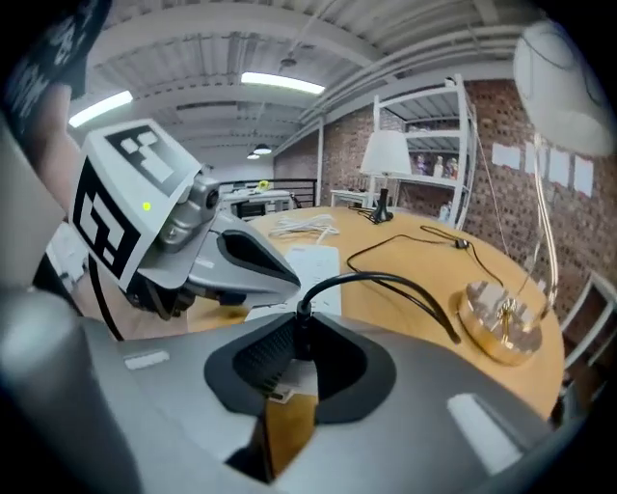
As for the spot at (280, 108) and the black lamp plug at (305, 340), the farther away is the spot at (280, 108).
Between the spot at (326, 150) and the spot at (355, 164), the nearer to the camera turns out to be the spot at (355, 164).
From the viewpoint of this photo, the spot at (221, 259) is 0.10 m away.
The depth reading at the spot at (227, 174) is 4.38 m.
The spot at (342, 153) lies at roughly 2.54 m from the camera.
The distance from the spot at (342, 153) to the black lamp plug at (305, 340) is 3.11 m.
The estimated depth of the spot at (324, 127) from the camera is 2.78 m.
